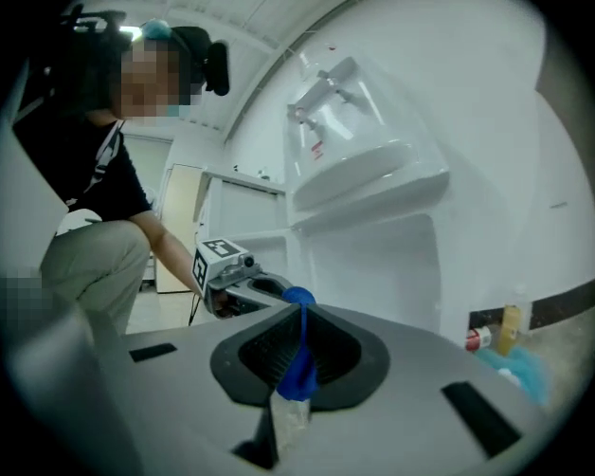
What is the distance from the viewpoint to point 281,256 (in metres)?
0.359

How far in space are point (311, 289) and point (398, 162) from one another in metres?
0.283

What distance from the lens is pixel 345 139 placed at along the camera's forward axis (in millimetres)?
240

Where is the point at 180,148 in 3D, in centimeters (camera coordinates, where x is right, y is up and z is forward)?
(-192.3, 145.6, 173.4)

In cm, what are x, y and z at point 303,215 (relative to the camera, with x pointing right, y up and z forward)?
(1.2, 4.4, 27.7)

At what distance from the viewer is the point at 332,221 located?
0.258m

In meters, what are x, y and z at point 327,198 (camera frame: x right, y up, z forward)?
(0.049, 0.065, 0.228)

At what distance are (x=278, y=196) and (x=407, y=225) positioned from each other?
0.853 meters

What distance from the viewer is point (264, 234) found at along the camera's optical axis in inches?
13.47

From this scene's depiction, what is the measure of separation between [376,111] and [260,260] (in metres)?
0.410

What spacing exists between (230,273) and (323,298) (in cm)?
20.3

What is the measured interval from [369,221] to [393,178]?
85 mm

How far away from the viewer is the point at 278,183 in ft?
2.966

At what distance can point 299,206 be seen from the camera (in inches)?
10.93

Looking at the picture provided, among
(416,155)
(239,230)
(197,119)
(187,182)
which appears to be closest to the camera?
(416,155)

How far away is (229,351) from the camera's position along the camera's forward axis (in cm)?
4.4

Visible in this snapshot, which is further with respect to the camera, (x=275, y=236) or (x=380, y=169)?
(x=275, y=236)

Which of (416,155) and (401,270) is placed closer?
(416,155)

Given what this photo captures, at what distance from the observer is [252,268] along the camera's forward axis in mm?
235

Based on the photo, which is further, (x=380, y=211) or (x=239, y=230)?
(x=239, y=230)

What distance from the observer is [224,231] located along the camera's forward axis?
0.625 meters

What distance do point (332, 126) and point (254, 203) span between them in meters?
0.619

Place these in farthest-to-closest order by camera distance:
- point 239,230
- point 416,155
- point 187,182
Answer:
point 187,182 → point 239,230 → point 416,155
